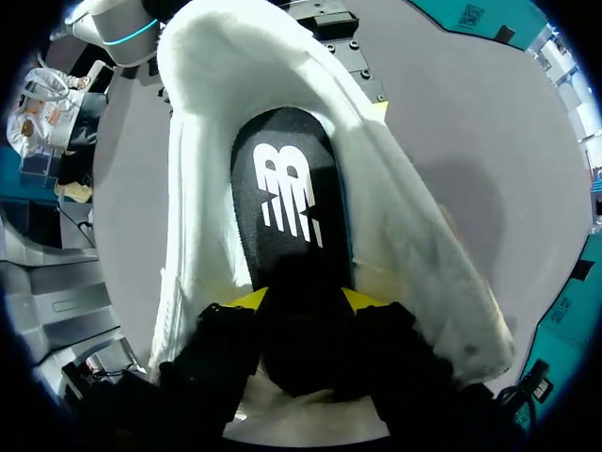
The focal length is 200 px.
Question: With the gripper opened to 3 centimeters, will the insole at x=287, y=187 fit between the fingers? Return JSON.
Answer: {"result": false}

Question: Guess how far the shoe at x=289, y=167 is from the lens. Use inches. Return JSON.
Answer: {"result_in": 3.9}

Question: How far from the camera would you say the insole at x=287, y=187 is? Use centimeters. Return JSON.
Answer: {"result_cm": 10.1}

